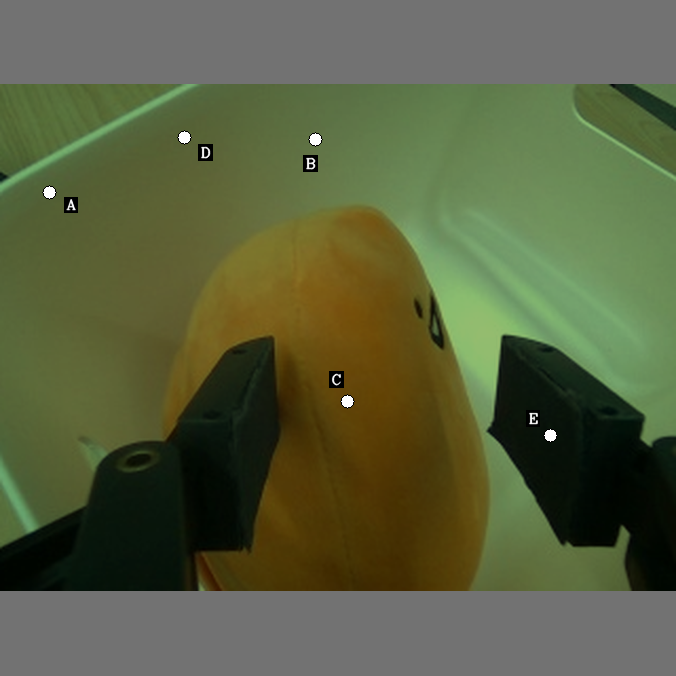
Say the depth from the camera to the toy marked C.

9.2 cm

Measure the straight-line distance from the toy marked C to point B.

13.7 cm

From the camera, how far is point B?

19.1 cm

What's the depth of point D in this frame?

14.9 cm

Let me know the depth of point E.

8.0 cm

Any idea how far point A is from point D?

4.4 cm

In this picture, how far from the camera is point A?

12.9 cm

